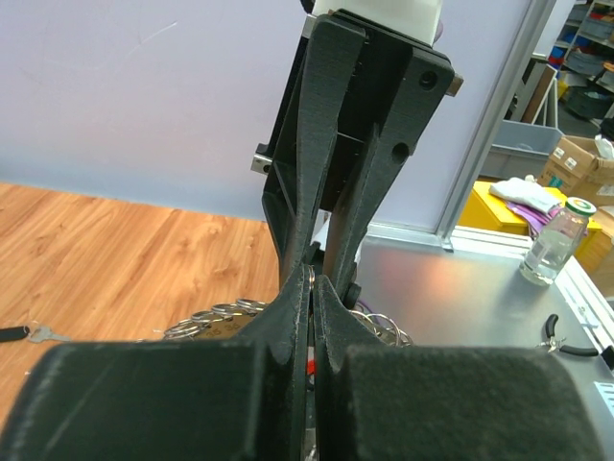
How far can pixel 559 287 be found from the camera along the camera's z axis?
28.47 inches

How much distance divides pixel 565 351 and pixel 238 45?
73.0 centimetres

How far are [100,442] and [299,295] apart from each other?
84mm

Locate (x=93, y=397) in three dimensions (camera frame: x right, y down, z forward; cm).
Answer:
(-1.9, 1.4, 3.2)

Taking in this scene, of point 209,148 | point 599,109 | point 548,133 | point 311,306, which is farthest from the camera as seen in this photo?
point 599,109

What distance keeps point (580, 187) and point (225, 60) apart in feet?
4.372

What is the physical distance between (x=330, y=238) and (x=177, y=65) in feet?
1.976

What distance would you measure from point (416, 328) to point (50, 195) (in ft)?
2.415

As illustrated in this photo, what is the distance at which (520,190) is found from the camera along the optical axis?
1193mm

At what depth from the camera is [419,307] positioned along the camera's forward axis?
63.3cm

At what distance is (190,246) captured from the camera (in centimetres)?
67.6

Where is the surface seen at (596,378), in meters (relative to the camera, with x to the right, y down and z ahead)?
(0.428, 0.219, 0.559)

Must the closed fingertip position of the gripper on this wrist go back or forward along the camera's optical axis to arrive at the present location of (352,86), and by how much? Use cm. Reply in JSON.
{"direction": "forward", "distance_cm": 2.1}

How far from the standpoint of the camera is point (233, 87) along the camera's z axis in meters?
0.667

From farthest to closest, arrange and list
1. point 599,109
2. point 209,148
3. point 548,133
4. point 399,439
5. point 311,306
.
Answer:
point 599,109 → point 548,133 → point 209,148 → point 311,306 → point 399,439

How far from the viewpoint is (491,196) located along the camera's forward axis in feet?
3.960

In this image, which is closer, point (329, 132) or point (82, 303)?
point (329, 132)

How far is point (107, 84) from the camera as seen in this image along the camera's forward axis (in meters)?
0.676

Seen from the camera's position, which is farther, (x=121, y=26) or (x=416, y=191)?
(x=416, y=191)

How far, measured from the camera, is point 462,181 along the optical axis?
729 mm

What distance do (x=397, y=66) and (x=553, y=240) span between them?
2.138 ft

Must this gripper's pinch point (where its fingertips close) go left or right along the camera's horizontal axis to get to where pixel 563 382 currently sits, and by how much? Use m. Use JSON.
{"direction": "right", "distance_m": 0.023}

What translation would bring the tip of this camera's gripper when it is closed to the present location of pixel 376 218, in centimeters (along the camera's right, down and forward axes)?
(13.7, -5.2, 65.6)

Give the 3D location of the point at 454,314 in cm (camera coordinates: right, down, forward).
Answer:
(23.9, 13.6, 63.1)

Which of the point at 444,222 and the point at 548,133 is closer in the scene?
the point at 444,222

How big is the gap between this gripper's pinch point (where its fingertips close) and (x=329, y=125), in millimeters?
67

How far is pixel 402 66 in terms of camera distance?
0.163 m
